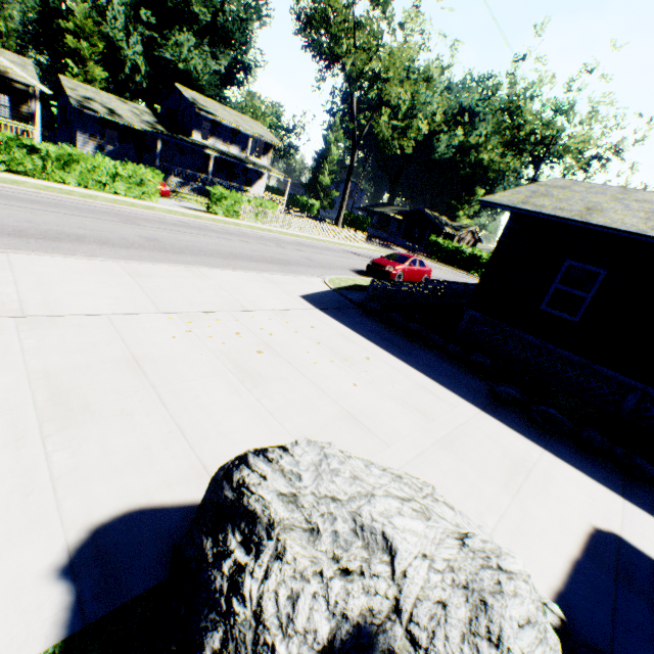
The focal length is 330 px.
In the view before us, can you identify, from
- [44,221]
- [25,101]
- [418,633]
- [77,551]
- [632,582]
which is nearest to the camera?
[418,633]

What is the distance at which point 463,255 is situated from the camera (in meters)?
44.1

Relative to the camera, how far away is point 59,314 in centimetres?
570

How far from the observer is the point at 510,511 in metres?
4.43

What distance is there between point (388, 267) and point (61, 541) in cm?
1671

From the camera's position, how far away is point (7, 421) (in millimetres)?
3488

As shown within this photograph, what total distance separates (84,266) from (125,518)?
7.15 m

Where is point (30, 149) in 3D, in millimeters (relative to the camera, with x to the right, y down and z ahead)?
(-14114, -8429, 15547)

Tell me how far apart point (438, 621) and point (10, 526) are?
327 cm

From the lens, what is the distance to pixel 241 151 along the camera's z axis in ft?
130

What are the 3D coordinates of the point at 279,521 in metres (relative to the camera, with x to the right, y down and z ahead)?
(-0.31, 1.27, 2.13)

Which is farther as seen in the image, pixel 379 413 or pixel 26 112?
pixel 26 112

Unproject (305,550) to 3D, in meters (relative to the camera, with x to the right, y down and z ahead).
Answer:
(-0.13, 1.36, 2.00)

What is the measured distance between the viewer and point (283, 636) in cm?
172

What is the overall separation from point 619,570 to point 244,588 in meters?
4.86

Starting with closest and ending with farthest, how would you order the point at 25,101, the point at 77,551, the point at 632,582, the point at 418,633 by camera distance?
1. the point at 418,633
2. the point at 77,551
3. the point at 632,582
4. the point at 25,101

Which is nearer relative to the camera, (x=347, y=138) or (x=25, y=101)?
(x=25, y=101)

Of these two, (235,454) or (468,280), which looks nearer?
(235,454)

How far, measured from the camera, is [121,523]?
9.46 feet

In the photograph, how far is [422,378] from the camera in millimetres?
7633

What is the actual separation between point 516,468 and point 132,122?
131 feet

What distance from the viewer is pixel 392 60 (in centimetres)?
2322

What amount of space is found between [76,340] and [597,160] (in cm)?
6284
